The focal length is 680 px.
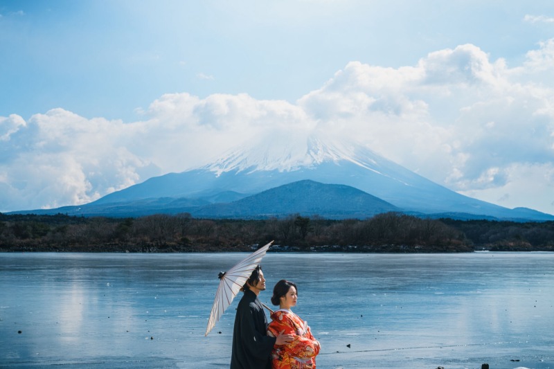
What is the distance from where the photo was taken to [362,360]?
35.7ft

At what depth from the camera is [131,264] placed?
42.8 m

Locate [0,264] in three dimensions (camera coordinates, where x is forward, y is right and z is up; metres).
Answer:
(42.75, -17.48, -5.03)

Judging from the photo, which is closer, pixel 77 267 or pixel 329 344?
pixel 329 344

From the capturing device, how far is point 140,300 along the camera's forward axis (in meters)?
19.6

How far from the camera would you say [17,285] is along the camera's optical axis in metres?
24.4

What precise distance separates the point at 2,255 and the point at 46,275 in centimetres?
3502

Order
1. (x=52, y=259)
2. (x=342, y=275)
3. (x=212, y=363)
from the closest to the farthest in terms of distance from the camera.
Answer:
(x=212, y=363), (x=342, y=275), (x=52, y=259)

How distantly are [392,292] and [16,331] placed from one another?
12.4m

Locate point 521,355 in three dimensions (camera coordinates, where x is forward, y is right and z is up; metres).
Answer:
(11.32, 4.08, -2.86)

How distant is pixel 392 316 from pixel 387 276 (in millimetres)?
14771

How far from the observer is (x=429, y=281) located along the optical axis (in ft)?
90.2

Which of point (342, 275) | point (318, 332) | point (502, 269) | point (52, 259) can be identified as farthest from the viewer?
point (52, 259)

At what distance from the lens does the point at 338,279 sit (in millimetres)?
28578

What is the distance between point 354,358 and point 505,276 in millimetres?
22149

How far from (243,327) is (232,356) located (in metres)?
0.47

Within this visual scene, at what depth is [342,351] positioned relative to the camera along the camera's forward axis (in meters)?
11.6

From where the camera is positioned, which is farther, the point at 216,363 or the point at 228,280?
the point at 216,363

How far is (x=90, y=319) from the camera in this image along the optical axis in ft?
51.4

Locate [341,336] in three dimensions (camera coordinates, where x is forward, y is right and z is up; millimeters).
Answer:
(13109, 1241, -2952)

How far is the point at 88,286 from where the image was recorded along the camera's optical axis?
953 inches

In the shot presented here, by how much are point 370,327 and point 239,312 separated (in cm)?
830

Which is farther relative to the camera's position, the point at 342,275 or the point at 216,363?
the point at 342,275
